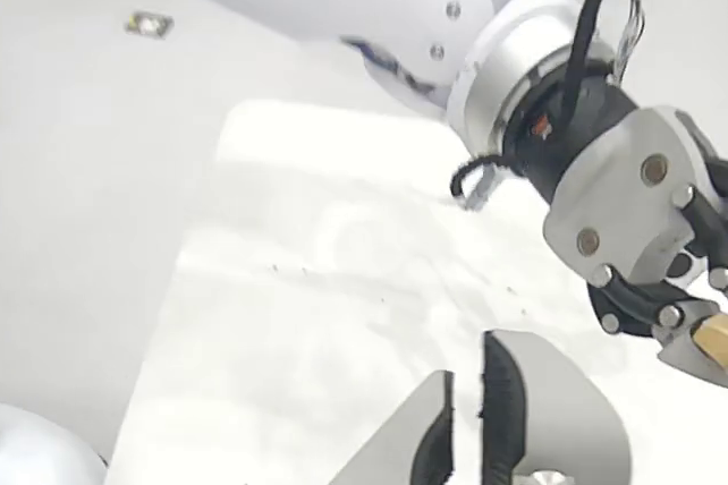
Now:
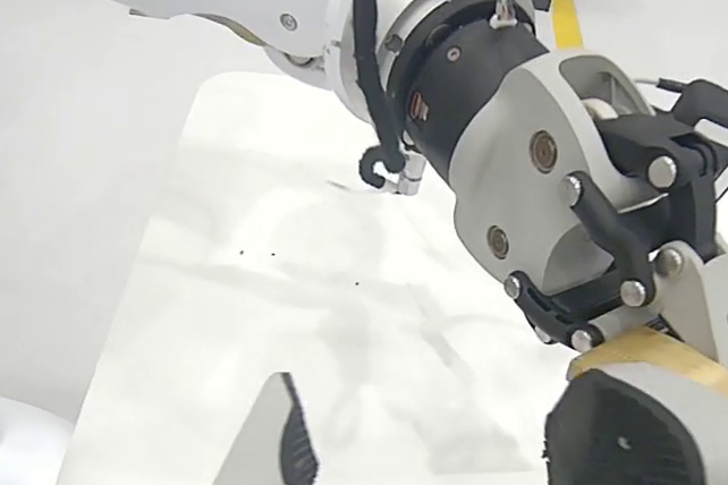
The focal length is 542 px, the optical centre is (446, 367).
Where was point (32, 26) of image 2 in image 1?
[26, 36]
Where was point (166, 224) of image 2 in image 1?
[201, 240]
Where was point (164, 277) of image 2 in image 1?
[202, 289]
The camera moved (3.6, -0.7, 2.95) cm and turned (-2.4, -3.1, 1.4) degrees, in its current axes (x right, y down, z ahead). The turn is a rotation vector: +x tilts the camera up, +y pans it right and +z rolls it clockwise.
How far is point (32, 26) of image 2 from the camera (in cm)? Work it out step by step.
Same point in image 1: (26, 36)
Lens distortion: too large to triangulate
Depth by eye ≈ 149.6 cm
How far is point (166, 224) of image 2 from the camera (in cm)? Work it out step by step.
Same point in image 1: (201, 240)
Lens distortion: too large to triangulate
Depth by eye ≈ 38.4 cm
